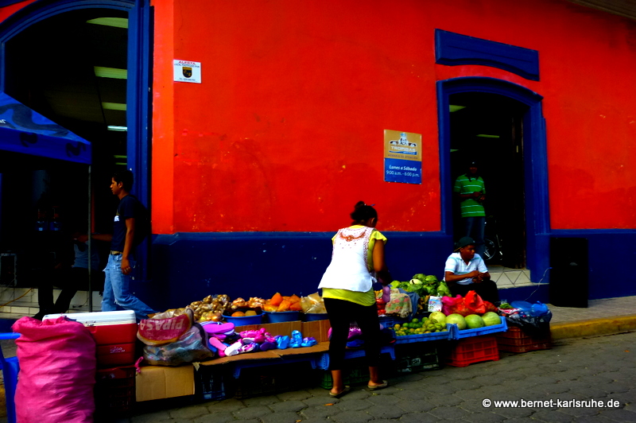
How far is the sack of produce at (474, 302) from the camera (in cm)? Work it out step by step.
Edge pixels: (473, 290), (473, 313)
Physical size ~ 26.2 cm
Size in pixels = 313 - 290 = 23 px
Focal length ~ 490 px
Distance = focal length * physical size / size in pixels = 490 * 26.2 / 23 = 558.2 cm
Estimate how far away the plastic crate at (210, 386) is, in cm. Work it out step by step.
Edge pixels: (210, 367), (210, 400)
Physical size ~ 27.8 cm
Size in pixels = 400 - 367 = 33 px
Distance = focal length * physical size / size in pixels = 490 * 27.8 / 33 = 412.8 cm
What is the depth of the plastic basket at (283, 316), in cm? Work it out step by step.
Edge pixels: (266, 317), (299, 315)
Physical size ~ 34.6 cm
Size in pixels = sqrt((299 - 266)**2 + (317 - 315)**2) = 33 px
Distance = focal length * physical size / size in pixels = 490 * 34.6 / 33 = 513.8 cm
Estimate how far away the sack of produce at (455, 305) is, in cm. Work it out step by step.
Edge pixels: (442, 311), (471, 311)
Physical size ~ 33.4 cm
Size in pixels = 471 - 442 = 29 px
Distance = focal length * physical size / size in pixels = 490 * 33.4 / 29 = 564.3 cm
